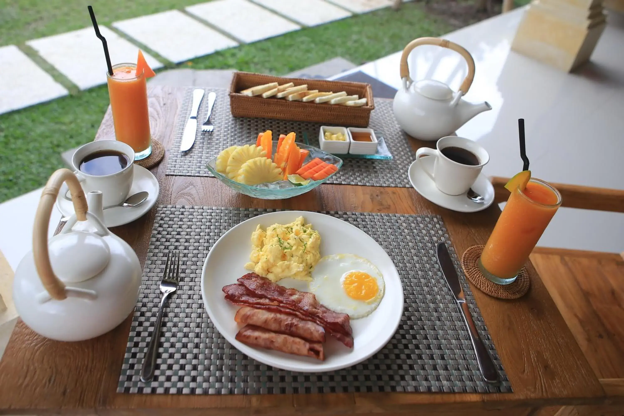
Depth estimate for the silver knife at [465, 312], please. Approx. 796 millimeters.
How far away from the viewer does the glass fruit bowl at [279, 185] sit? Approx. 947 millimeters.
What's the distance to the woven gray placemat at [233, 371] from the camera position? Approx. 699 millimeters.
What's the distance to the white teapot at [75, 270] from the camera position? Approx. 648 millimeters.
